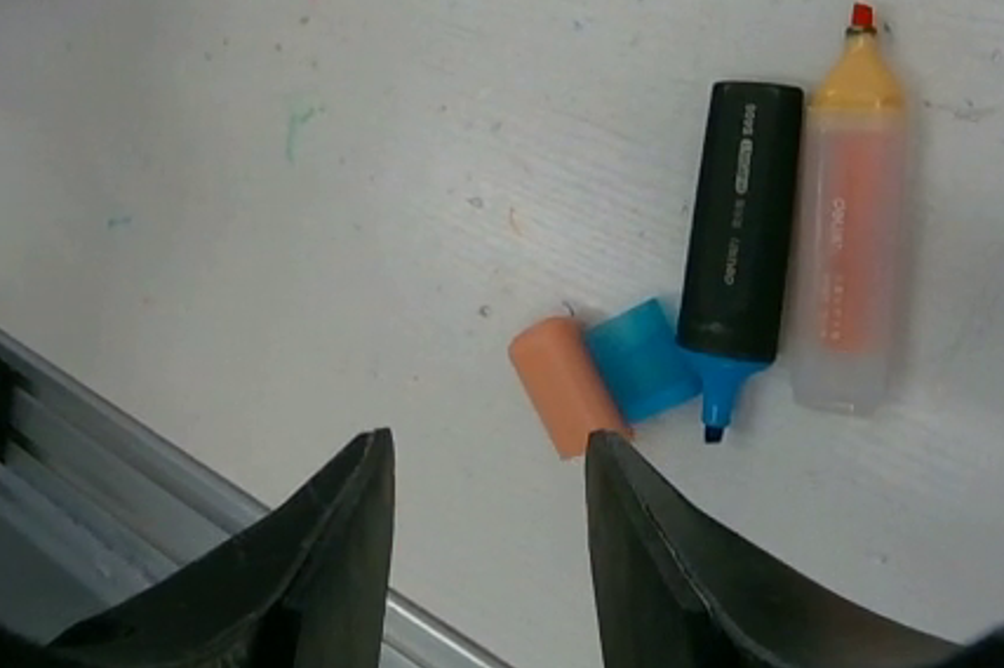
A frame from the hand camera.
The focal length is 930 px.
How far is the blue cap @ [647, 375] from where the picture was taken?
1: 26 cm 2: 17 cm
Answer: 1
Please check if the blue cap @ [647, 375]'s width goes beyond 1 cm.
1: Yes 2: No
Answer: 1
